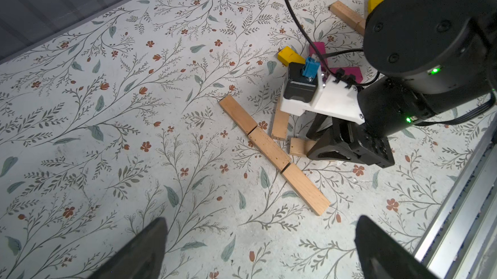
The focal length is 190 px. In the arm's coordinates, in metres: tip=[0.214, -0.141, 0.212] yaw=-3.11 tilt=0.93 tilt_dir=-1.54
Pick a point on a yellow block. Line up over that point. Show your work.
Yellow block: at (287, 56)
Going straight down, the gripper lands at: (260, 220)
Offset right in the picture ≈ 0.053 m
Offset up in the picture ≈ 0.268 m
Picture right, in the arm's axes = (cos(yaw), sin(yaw)) = (cos(-3.11), sin(-3.11)) = (-1.000, -0.032)
Picture up, in the arm's axes = (-sin(yaw), cos(yaw)) = (0.032, -1.000)
Move = offset right × picture right + offset up × picture up = 0.053 × (-1.000, -0.032) + 0.268 × (0.032, -1.000) = (-0.044, -0.270) m
Goal = tip + move = (0.214, -0.141) + (-0.044, -0.270) = (0.170, -0.411) m
Length of the move = √((-0.044)² + (-0.270)²) = 0.274 m
Lined up already (within 0.02 m)? 0.274 ≥ 0.02, so no
